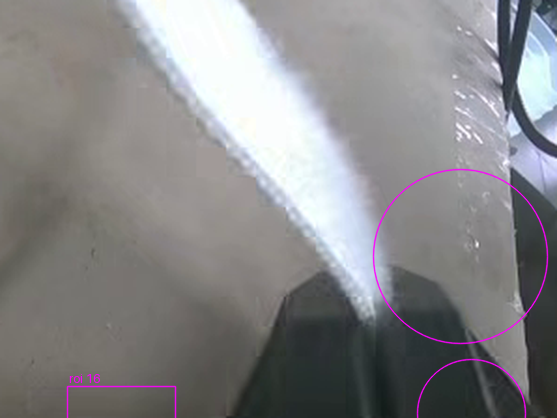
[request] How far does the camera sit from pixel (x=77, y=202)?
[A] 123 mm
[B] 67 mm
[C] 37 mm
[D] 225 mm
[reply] A
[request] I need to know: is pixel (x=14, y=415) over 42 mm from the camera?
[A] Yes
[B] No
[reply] A
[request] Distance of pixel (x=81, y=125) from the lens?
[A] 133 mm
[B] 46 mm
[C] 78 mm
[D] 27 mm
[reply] A
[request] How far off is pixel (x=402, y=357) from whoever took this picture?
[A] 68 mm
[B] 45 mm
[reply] A
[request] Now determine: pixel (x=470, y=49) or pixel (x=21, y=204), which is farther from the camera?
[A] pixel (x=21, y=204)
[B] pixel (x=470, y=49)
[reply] B
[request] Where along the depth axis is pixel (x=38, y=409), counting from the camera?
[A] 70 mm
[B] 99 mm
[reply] B
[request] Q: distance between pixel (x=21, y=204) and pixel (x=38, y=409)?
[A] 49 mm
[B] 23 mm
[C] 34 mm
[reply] C
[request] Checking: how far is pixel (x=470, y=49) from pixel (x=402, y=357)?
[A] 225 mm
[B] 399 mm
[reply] A
